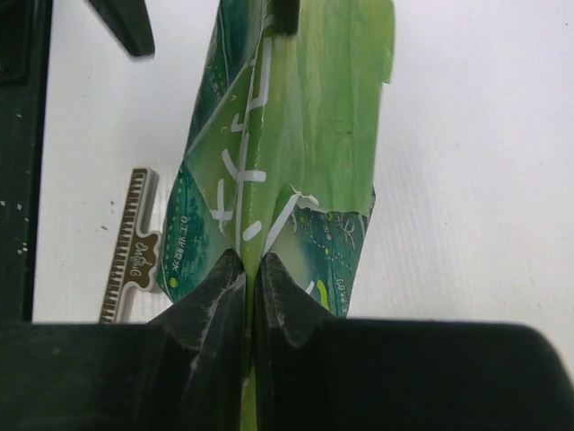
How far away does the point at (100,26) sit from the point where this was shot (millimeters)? 344 mm
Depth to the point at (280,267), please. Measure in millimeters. 120 mm
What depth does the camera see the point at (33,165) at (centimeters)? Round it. 31 cm
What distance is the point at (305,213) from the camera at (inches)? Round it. 6 in
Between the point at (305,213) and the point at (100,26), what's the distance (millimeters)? 318 mm
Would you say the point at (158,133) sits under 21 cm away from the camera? no
